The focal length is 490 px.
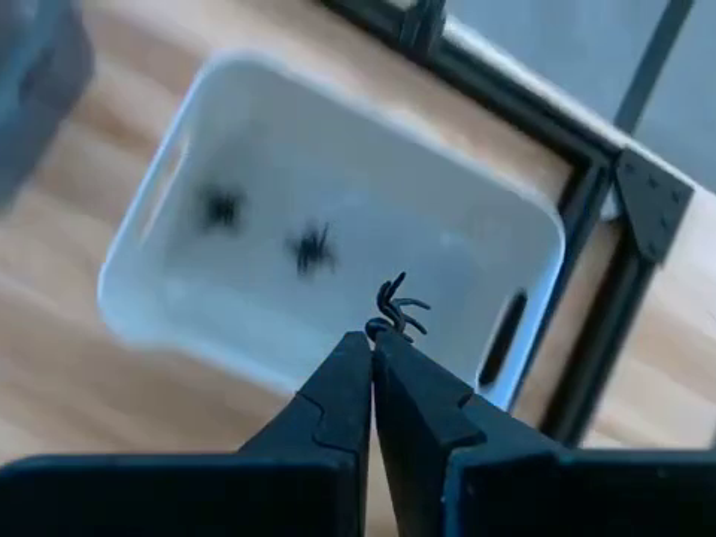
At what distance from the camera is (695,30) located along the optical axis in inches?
59.01

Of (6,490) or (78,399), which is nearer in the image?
(6,490)

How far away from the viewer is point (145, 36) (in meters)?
0.281

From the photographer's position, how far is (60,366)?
263 mm

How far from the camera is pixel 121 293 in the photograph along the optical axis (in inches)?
8.27

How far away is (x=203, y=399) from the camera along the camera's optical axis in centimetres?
28.2

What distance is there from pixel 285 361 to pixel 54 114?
0.198 m

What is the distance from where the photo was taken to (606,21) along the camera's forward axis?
1.417m

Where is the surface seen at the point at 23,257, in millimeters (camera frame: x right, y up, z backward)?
(-190, 6, -260)

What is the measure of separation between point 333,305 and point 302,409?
0.769 feet

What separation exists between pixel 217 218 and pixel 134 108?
0.267 feet

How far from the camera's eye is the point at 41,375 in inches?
10.22

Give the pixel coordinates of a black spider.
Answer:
(399, 312)

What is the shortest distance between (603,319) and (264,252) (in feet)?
0.768

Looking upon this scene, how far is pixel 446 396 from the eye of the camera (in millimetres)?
74

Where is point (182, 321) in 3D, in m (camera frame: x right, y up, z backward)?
(-0.104, -0.031, -0.279)

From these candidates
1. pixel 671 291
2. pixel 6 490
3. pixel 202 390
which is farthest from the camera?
pixel 671 291

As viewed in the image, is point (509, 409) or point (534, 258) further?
point (509, 409)
